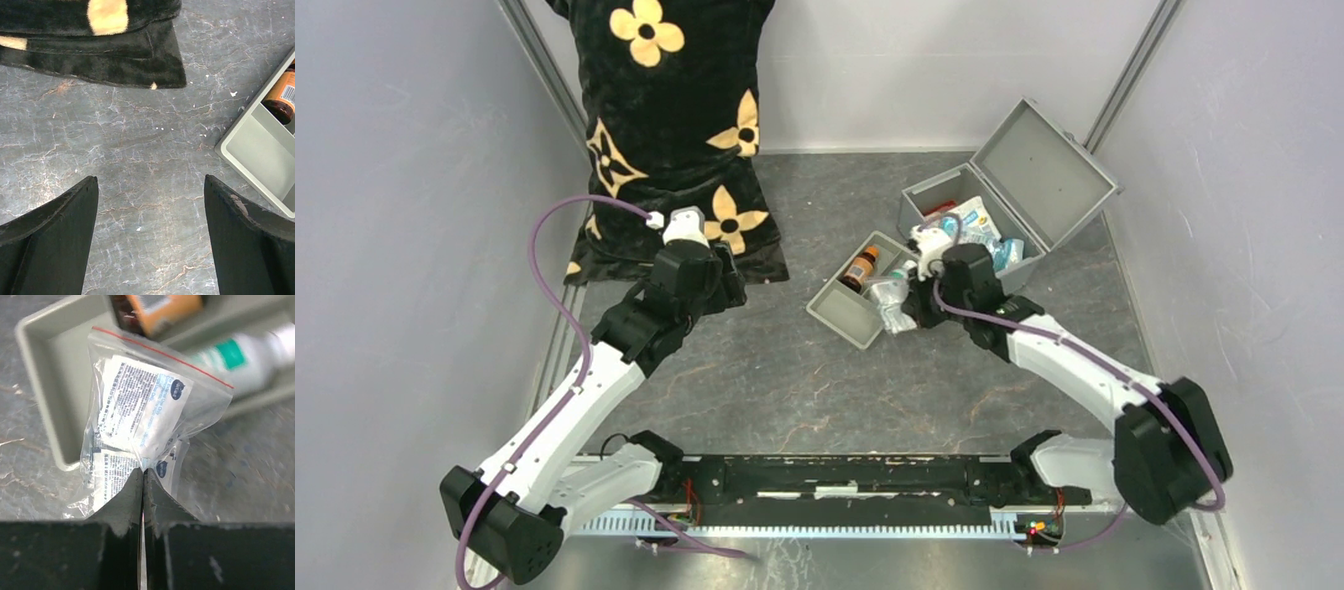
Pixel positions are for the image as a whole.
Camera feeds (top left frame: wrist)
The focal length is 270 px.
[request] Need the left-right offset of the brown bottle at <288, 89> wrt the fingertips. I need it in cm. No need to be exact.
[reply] 18 right
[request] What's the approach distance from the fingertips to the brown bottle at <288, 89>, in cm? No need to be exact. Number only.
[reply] 20
